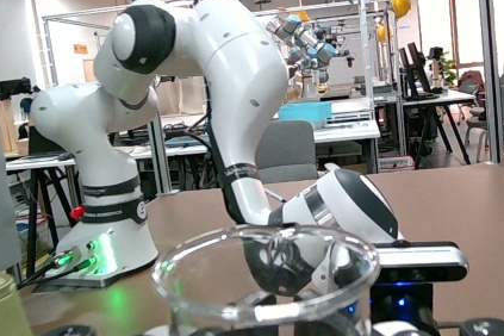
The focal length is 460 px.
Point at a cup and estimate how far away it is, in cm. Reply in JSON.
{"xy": [271, 328], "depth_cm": 9.5}
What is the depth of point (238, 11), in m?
0.671
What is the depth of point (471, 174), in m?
1.437
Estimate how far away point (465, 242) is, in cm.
93.3
